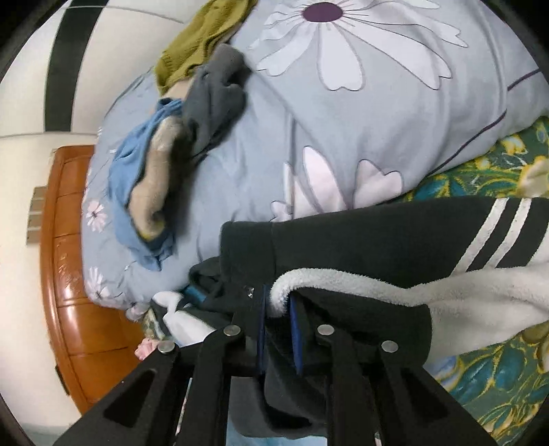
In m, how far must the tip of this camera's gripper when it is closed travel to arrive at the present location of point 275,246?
0.053

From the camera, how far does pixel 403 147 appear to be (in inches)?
4.44

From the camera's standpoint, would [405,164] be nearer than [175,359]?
No

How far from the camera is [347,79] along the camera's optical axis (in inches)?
4.35

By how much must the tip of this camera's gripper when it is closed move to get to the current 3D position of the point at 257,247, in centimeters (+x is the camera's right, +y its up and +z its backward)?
(-1.7, 2.4, -5.6)

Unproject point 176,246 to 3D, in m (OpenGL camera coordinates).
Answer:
(-0.167, -0.023, -0.330)

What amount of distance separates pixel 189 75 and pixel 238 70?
0.173 m

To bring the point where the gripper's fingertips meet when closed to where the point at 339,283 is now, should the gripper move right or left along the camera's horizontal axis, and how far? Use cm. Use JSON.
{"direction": "right", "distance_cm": 3.1}

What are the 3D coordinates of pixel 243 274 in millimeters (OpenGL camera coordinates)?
(-30, -40, -199)

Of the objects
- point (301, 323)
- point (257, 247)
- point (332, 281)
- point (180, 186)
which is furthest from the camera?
point (180, 186)

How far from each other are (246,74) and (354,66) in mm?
134

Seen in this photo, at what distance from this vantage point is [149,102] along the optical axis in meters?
0.678

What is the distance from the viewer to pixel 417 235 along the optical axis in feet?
0.373

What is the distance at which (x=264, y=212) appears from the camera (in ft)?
0.648

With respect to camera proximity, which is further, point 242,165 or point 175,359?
point 242,165

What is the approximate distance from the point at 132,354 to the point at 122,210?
1.001 meters

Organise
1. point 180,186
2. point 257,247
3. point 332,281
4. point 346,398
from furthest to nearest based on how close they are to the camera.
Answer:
point 180,186 → point 257,247 → point 332,281 → point 346,398

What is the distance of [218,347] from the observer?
0.213 ft

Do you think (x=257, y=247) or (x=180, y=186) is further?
(x=180, y=186)

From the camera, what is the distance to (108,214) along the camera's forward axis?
702mm

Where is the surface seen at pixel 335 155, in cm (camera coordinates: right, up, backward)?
(4.2, 5.5, -13.8)

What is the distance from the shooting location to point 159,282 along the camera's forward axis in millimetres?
429

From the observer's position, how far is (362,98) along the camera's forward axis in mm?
110

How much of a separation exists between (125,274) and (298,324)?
842 millimetres

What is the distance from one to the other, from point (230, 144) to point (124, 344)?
111.4 centimetres

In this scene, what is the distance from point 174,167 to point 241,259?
0.532 ft

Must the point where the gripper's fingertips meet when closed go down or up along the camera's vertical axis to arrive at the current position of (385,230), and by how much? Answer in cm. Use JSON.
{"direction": "up", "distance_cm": 3.9}
